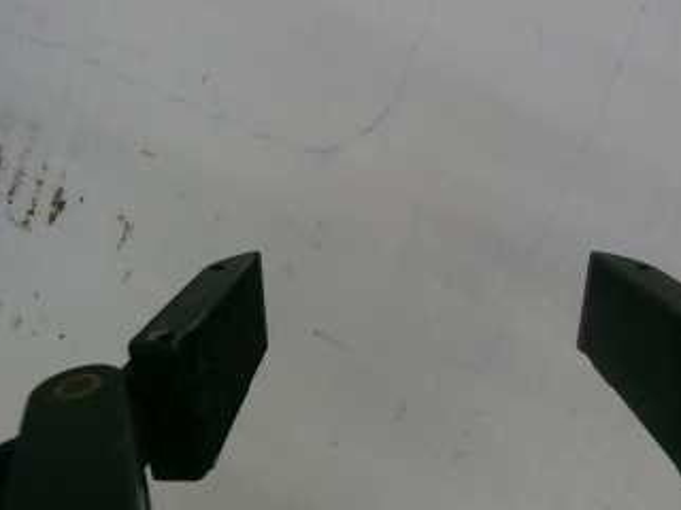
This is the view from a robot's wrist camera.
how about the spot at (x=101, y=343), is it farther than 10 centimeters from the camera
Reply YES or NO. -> YES
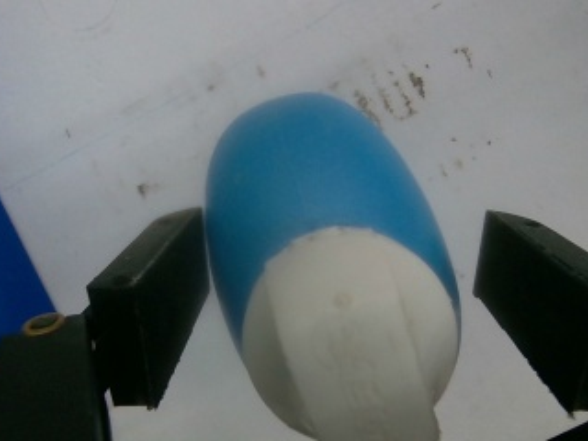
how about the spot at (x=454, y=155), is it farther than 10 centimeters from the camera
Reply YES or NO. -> YES
